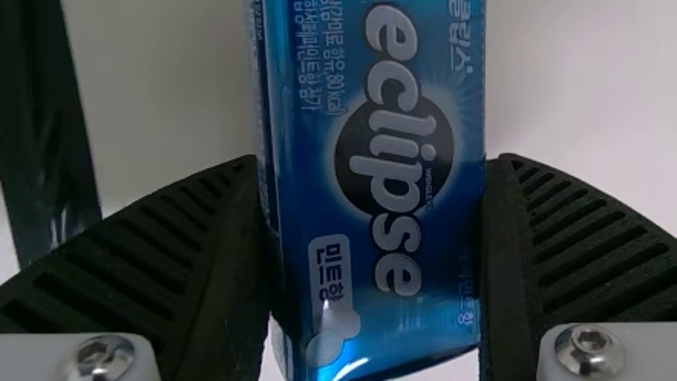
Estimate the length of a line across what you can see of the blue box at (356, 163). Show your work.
True size ≈ 3.7 cm
Endpoints: (259, 163), (483, 163)
Size in the image = 483 - 259 = 224 px
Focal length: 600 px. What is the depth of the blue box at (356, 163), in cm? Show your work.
Distance = focal length * true size / size in the image = 600 * 3.7 / 224 = 9.9 cm
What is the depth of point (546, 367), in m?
0.061
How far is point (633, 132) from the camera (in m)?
0.163
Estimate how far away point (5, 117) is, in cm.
12.0
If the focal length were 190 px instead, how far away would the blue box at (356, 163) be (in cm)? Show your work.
Distance = focal length * true size / size in the image = 190 * 3.7 / 224 = 3.1 cm
